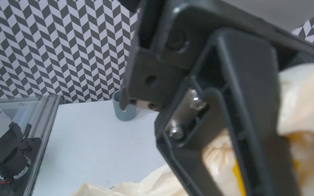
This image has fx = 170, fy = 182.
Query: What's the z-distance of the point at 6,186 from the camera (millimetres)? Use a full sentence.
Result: The point at 6,186 has a depth from the camera of 343 mm.
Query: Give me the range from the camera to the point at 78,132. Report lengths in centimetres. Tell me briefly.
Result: The point at 78,132 is at a depth of 50.8 cm.
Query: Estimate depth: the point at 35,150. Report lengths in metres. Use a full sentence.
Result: From where the picture was taken, the point at 35,150 is about 0.431 m away.
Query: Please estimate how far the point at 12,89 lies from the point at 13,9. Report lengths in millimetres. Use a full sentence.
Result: The 3D distance between the point at 12,89 and the point at 13,9 comes to 275 mm.
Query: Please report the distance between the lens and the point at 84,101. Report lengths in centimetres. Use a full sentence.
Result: The distance between the lens and the point at 84,101 is 67.2 cm.
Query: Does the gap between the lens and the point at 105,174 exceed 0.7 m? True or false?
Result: false
